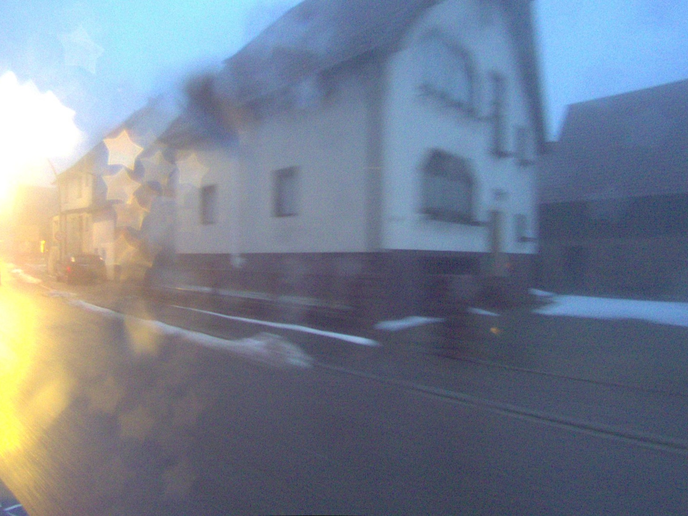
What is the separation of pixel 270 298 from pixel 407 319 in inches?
127

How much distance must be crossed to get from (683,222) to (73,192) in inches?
1275

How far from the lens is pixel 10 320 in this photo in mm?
10276

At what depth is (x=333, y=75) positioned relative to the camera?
3.75 feet

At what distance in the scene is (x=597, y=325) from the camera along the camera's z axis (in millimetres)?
9852

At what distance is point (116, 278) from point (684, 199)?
79.7 ft

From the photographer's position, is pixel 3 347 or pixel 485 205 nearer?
pixel 3 347

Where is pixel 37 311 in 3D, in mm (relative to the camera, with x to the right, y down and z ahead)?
(-9025, 1533, 12111)

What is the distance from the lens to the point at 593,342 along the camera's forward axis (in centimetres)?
793

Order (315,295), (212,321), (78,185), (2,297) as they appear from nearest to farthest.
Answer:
1. (212,321)
2. (315,295)
3. (2,297)
4. (78,185)

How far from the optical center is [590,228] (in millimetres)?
17685

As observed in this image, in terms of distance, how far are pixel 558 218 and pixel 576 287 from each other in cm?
282

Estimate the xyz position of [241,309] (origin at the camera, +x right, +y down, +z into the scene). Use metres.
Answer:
(-2.33, 1.14, 9.62)

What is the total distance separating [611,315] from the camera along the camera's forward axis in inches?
440

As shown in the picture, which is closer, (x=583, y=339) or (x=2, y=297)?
(x=583, y=339)

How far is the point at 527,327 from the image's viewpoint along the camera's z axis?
931 cm

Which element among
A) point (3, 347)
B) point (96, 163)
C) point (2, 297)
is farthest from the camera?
point (96, 163)

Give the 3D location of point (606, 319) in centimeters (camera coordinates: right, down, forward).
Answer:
(620, 141, 1056)

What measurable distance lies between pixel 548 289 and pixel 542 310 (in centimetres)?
770

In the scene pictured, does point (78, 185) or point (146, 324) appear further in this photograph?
point (78, 185)

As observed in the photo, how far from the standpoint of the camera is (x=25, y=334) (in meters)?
8.44

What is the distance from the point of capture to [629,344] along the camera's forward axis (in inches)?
301

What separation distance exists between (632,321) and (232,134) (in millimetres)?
11437
